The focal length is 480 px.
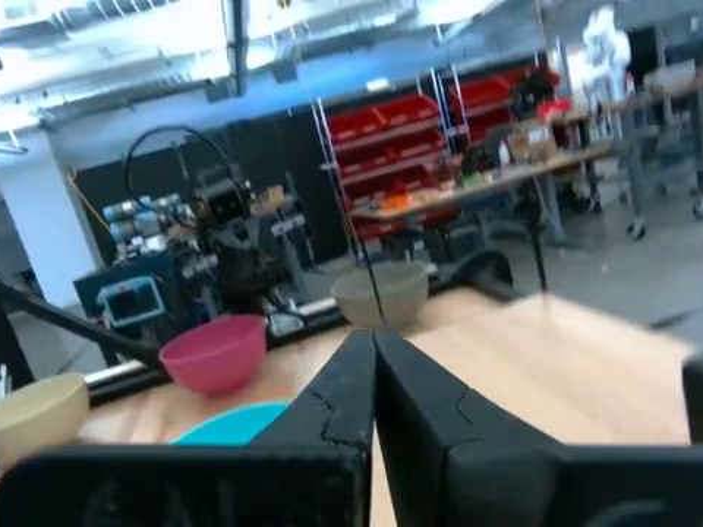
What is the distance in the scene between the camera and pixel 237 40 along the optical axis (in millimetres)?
4233

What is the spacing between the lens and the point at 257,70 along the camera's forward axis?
4.444 m

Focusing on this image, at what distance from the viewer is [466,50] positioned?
4803 mm

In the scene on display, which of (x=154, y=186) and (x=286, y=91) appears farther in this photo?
(x=286, y=91)

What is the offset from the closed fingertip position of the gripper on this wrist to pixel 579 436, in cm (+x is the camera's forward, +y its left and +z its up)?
(21.5, -14.8, -9.7)

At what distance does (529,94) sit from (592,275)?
7.346ft

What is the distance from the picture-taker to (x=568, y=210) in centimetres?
429.2

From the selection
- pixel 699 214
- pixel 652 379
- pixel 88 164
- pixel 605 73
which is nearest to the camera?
pixel 652 379

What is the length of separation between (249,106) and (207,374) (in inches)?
167.50

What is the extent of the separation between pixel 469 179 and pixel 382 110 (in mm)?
1427

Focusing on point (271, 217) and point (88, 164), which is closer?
point (271, 217)

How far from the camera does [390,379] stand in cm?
8.3

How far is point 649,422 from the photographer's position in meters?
0.324

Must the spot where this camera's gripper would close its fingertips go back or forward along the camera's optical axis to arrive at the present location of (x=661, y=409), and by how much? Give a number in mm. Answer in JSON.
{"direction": "forward", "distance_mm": 225}

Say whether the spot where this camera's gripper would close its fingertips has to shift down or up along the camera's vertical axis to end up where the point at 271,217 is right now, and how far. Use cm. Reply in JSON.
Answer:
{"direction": "up", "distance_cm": 8.1}

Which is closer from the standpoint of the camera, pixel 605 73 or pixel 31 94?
pixel 605 73

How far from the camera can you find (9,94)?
3957 millimetres

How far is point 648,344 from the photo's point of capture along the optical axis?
1.371 ft

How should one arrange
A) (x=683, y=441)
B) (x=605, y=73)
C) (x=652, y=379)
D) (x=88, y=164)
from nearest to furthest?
(x=683, y=441) < (x=652, y=379) < (x=605, y=73) < (x=88, y=164)

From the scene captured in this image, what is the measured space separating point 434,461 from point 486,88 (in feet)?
16.355

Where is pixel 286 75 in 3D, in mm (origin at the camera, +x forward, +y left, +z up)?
(4495, 626, 1791)

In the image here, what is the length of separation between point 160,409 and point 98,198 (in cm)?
373.8

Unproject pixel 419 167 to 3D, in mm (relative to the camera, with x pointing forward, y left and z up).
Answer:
(4484, -627, 894)

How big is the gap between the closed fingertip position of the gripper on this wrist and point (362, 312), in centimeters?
57.0

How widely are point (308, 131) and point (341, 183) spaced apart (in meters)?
0.611

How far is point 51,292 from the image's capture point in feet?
13.272

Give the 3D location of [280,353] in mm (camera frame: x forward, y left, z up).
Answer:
(729, 111, -140)
